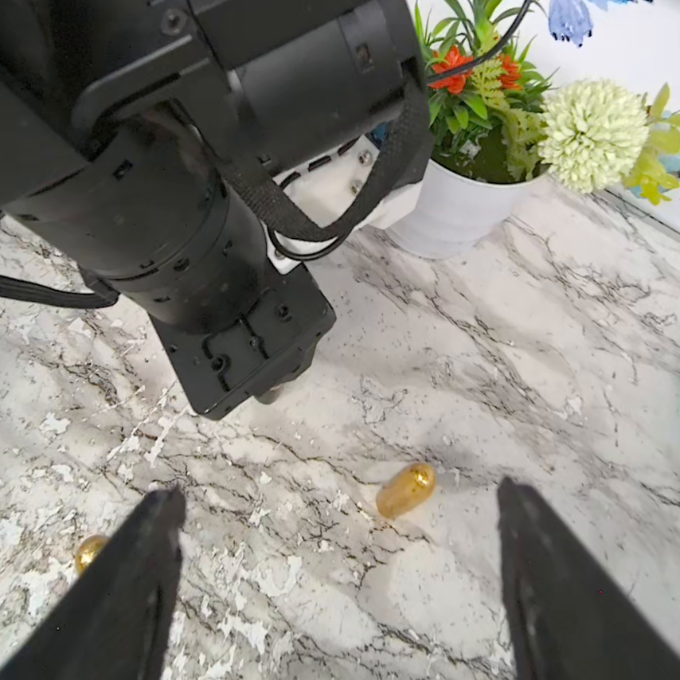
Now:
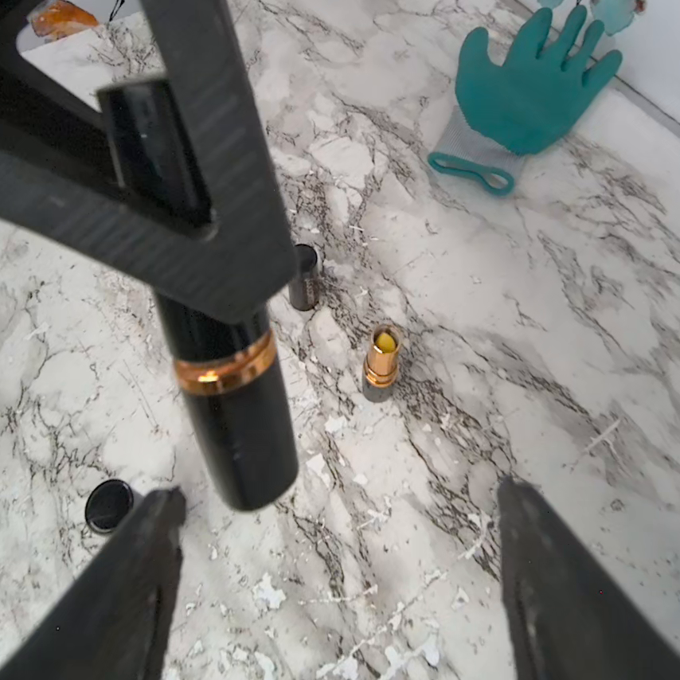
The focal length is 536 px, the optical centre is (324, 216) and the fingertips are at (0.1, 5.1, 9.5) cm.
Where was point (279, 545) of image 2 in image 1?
[56, 390]
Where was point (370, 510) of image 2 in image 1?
[129, 340]
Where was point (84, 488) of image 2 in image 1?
out of view
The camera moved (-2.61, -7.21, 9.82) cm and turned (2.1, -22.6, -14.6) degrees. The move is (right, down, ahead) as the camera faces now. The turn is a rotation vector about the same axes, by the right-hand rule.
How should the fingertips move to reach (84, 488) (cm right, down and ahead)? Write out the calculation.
Same point in image 1: out of view, so can't triangulate
Estimated depth: about 29.2 cm
Right of the camera: about -13.1 cm
Down from the camera: about 13.9 cm
Offset = (right, down, depth) - fingertips = (-13.1, 13.9, 29.2) - (0.1, 5.1, 9.5) = (-13.2, 8.8, 19.7) cm
Between the fingers? no
